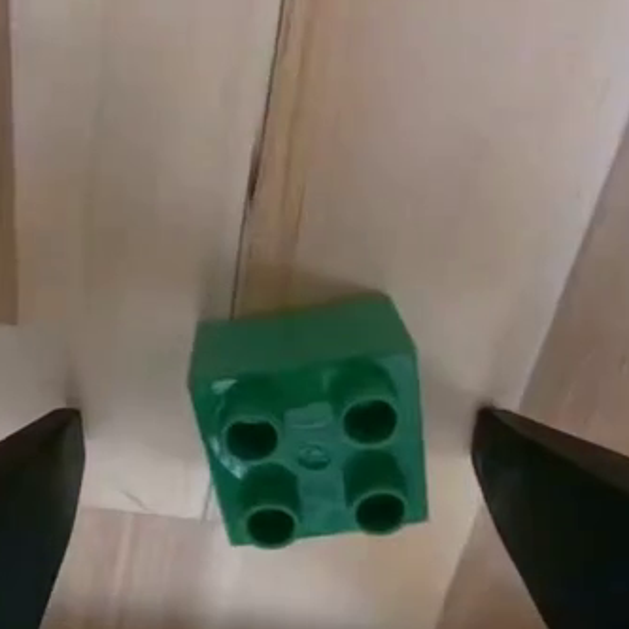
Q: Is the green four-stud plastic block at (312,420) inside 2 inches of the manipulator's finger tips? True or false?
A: true
